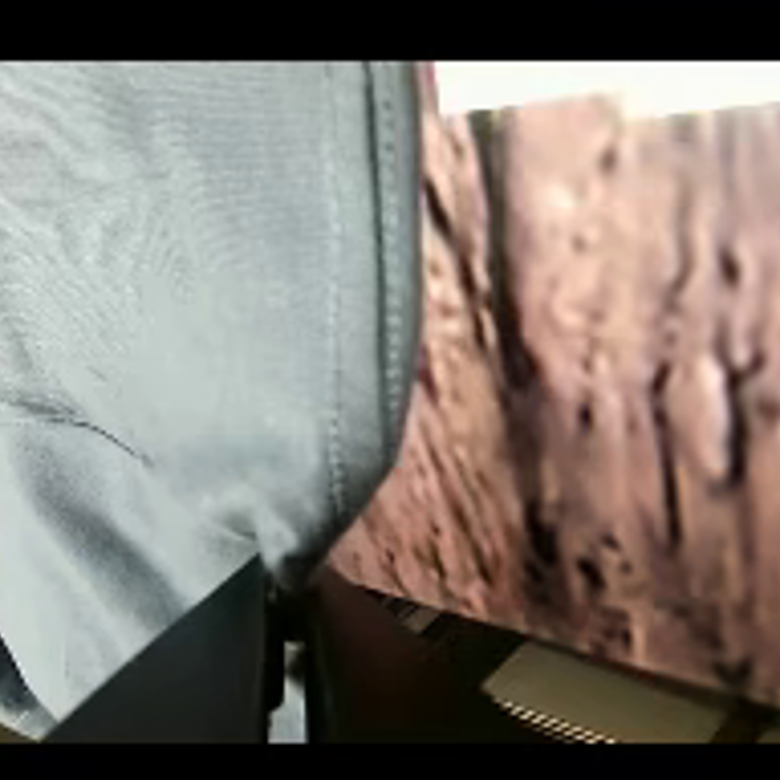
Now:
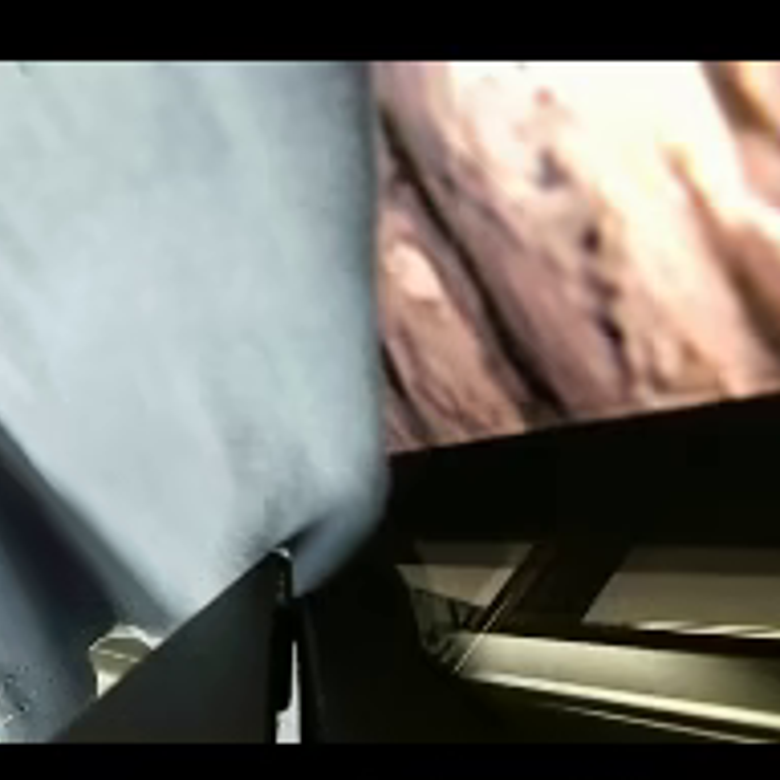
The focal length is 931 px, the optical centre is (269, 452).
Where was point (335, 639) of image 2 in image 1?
on the gripper
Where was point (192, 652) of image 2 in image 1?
on the gripper
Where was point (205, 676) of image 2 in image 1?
on the gripper
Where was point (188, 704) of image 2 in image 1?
on the gripper
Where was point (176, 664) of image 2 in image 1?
on the gripper
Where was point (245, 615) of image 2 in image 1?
on the gripper
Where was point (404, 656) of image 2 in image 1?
on the gripper
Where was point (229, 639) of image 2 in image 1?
on the gripper
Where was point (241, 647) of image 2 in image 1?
on the gripper
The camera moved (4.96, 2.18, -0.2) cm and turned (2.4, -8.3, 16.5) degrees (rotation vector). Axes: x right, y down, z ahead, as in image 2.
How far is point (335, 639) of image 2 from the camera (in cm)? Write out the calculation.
In image 1: it moves with the camera, so can't triangulate
Depth ≈ 15.8 cm
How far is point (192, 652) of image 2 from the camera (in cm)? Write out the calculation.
In image 1: it moves with the camera, so can't triangulate
Depth ≈ 14.0 cm
